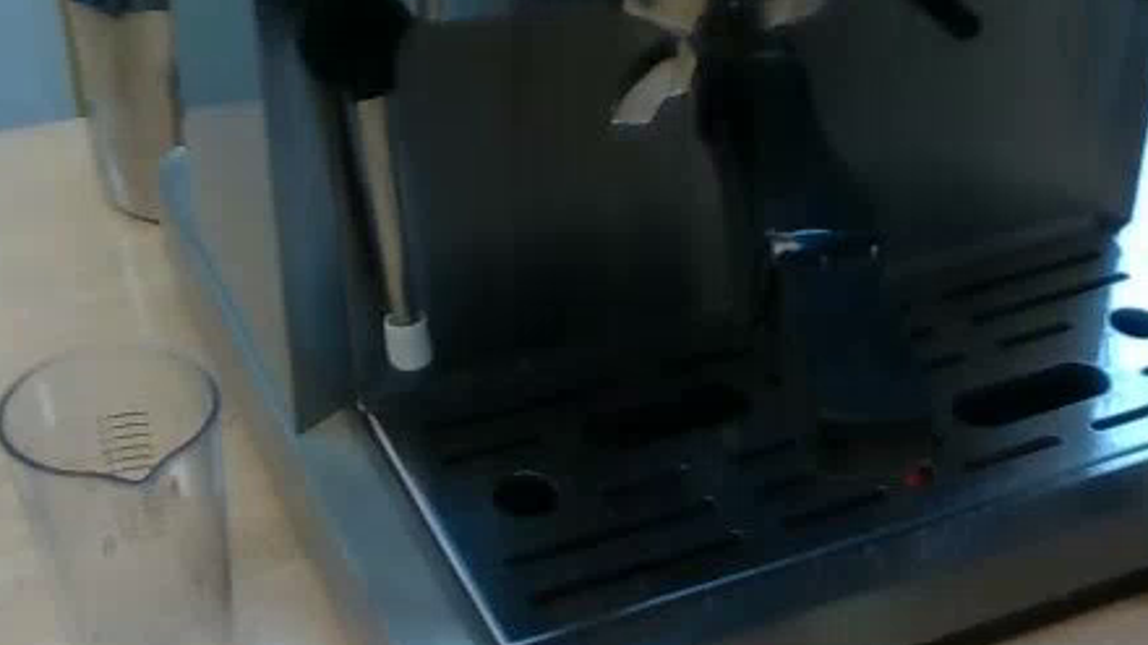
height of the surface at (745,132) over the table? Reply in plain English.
Relative to the table, the height of the surface at (745,132) is 19.8 cm.
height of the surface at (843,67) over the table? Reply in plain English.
Measured up from the table, the surface at (843,67) is at 13.7 cm.
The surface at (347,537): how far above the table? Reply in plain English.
Measured up from the table, the surface at (347,537) is at 4.8 cm.
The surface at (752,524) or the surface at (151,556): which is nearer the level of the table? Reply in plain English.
Of the surface at (752,524) and the surface at (151,556), the surface at (752,524) is lower.
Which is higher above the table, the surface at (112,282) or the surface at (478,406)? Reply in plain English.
Of the surface at (112,282) and the surface at (478,406), the surface at (478,406) is higher.
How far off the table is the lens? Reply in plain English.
The lens's height over the table is 35.6 cm.
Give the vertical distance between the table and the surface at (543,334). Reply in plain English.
The surface at (543,334) is 6.7 cm above the table.
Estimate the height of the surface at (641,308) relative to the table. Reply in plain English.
Relative to the table, the height of the surface at (641,308) is 6.7 cm.
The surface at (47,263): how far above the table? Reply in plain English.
Measured up from the table, the surface at (47,263) is at 0.0 cm.
